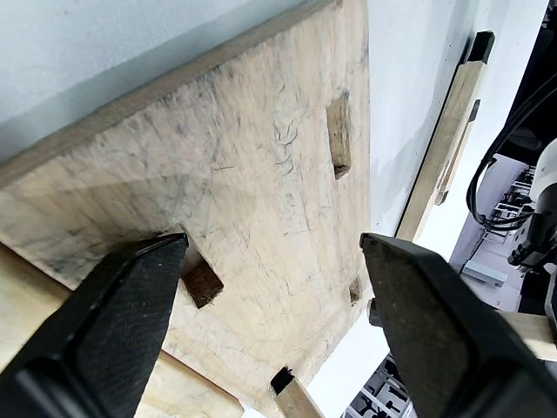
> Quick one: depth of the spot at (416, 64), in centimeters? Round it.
19
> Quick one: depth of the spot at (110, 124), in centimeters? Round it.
7
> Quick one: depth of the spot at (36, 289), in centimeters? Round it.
7
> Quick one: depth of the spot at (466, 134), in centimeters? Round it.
29
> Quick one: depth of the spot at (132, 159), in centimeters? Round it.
7
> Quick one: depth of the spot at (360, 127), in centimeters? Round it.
14
